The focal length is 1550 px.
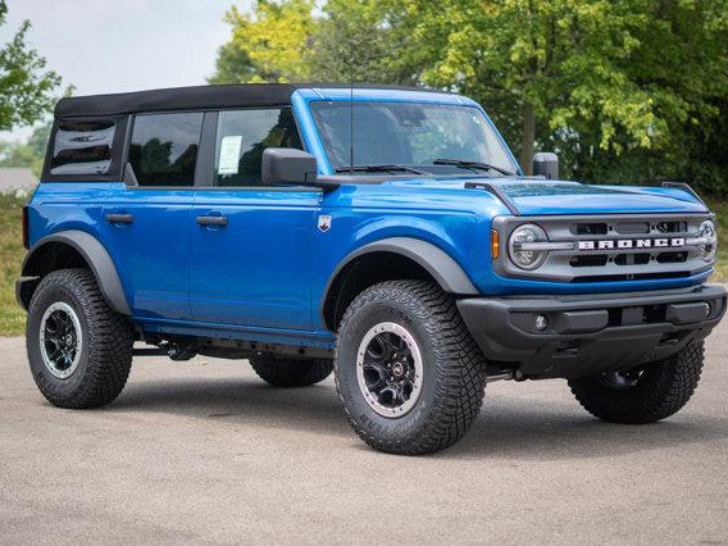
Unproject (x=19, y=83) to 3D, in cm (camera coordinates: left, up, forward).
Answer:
(739, 406, 3335)

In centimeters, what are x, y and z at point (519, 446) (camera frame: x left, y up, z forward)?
(-84, -94, 839)

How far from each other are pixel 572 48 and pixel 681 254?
958 inches

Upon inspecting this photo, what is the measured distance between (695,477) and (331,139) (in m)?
2.93

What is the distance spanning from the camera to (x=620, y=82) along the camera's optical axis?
1230 inches

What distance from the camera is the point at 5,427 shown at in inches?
362

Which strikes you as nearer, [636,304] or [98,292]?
[636,304]

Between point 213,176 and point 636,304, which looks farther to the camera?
point 213,176

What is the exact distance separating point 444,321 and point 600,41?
25.5 meters

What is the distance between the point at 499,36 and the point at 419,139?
2337 centimetres

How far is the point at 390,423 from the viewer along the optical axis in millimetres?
8046

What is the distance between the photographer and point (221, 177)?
9395 mm

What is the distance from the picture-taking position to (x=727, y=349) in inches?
521

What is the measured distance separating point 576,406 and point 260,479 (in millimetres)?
3265

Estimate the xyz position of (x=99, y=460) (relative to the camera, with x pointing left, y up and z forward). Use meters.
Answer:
(1.36, -0.96, 7.98)

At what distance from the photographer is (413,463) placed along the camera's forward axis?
308 inches

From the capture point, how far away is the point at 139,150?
10125 mm

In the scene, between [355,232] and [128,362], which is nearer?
[355,232]

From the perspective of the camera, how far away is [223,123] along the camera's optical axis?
9.46 metres

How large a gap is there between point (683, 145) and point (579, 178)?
8.92 ft

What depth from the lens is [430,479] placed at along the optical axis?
733cm

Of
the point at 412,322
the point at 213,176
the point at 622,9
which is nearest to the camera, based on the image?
the point at 412,322

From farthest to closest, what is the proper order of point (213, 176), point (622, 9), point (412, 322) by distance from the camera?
point (622, 9)
point (213, 176)
point (412, 322)
